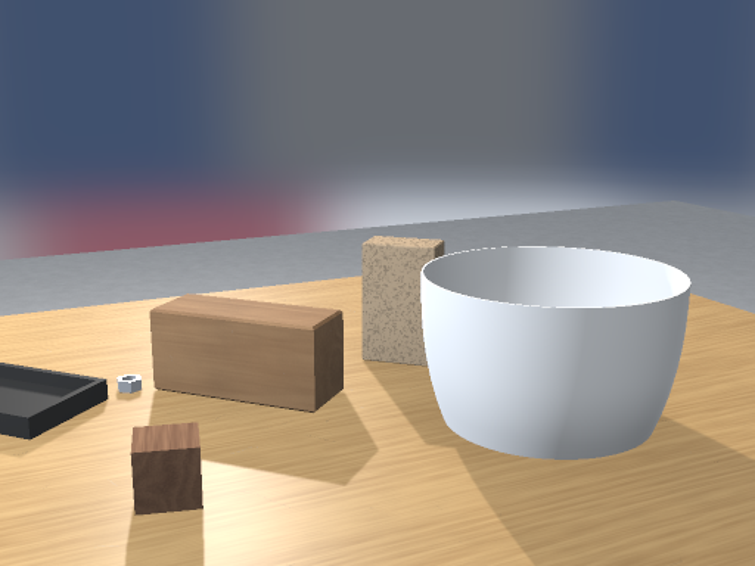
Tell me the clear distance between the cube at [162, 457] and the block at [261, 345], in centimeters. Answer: 9.3
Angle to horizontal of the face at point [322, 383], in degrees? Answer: 90
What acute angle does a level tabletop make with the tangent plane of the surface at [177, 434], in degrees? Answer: 0
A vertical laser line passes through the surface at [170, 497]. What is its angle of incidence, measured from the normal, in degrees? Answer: 90
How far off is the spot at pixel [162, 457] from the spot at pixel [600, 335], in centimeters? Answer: 20.1
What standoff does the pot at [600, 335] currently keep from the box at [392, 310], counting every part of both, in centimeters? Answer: 3.1
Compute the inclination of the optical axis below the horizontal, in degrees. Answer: 14
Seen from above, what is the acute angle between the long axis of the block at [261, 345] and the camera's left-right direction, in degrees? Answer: 22
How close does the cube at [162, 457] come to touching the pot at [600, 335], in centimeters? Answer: 12.3
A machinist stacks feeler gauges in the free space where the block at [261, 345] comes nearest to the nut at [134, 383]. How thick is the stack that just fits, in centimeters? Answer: 0.7
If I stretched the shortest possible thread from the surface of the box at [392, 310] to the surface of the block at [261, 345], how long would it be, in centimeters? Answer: 5.5
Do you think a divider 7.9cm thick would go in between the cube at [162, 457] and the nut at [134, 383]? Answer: yes
